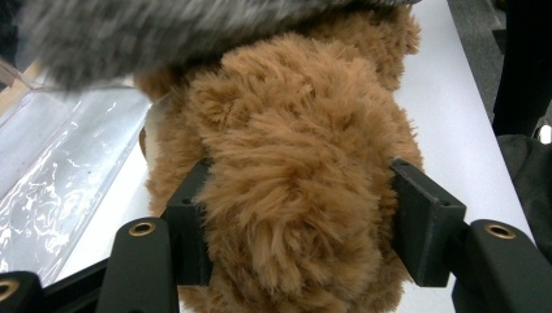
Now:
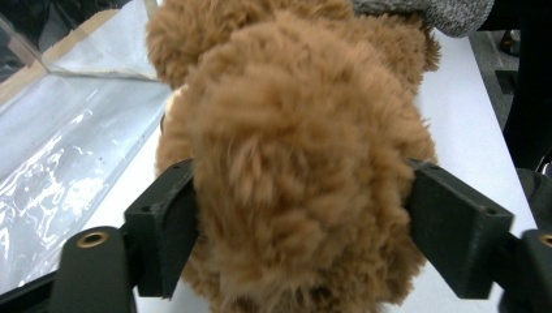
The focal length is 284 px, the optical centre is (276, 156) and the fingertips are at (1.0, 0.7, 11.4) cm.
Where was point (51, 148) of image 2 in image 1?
[42, 164]
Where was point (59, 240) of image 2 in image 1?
[60, 250]
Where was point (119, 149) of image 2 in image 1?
[107, 158]
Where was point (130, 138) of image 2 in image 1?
[117, 148]
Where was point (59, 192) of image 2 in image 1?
[55, 204]
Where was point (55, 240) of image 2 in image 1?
[56, 250]
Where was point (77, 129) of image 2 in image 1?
[65, 143]
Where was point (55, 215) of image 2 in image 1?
[54, 227]
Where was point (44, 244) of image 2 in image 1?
[47, 255]
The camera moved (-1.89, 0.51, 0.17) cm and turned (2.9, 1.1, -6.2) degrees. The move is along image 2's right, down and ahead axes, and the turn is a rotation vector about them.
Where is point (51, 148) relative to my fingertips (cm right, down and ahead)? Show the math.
Match in image 1: (42, 164)
Lens distortion: small
Without the rotation = (42, 164) rotated by (-2.9, -1.1, 6.2) degrees = (32, 153)
Disparity in x = 32 − 51 = -19 px
Pixels from centre = 32 − 276 = -244 px
Depth = (focal length × move right − pixels from centre × move ahead) ÷ disparity = (284 × (-1.89) − (-244) × 0.17) ÷ (-19) = (-536.76 − (-41.48)) ÷ (-19) = -495.28 ÷ (-19) = 26.1 cm
Right of the camera ≈ -20.9 cm
Down from the camera ≈ -0.8 cm
From the fingertips = (right, down, depth) − fingertips = (-20.9, -0.8, 26.1) − (1.0, 0.7, 11.4) = (-21.9, -1.5, 14.7) cm
Between the fingers? no
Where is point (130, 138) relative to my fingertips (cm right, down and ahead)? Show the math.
Match in image 1: (117, 148)
Lens distortion: small
Without the rotation = (117, 148) rotated by (-2.9, -1.1, 6.2) degrees = (111, 145)
Disparity in x = 111 − 130 = -19 px
Pixels from centre = 111 − 276 = -165 px
Depth = (focal length × move right − pixels from centre × move ahead) ÷ disparity = (284 × (-1.89) − (-165) × 0.17) ÷ (-19) = (-536.76 − (-28.05)) ÷ (-19) = -508.71 ÷ (-19) = 26.8 cm
Right of the camera = (x − centre x) × depth ÷ focal length = (130 − 276) × 26.8 ÷ 284 = -13.8 cm
Down from the camera = (y − centre y) × depth ÷ focal length = (138 − 156) × 26.8 ÷ 284 = -1.7 cm
From the fingertips = (right, down, depth) − fingertips = (-13.8, -1.7, 26.8) − (1.0, 0.7, 11.4) = (-14.8, -2.4, 15.4) cm
Between the fingers? no
